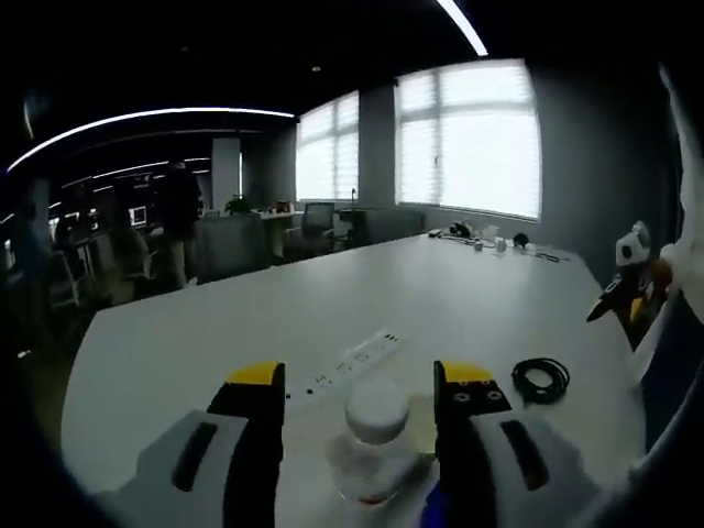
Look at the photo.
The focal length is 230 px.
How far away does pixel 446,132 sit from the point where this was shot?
217.1 cm.
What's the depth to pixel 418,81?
218.3 cm.
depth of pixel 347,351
39.7 cm.
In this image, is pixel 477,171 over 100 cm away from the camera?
Yep.
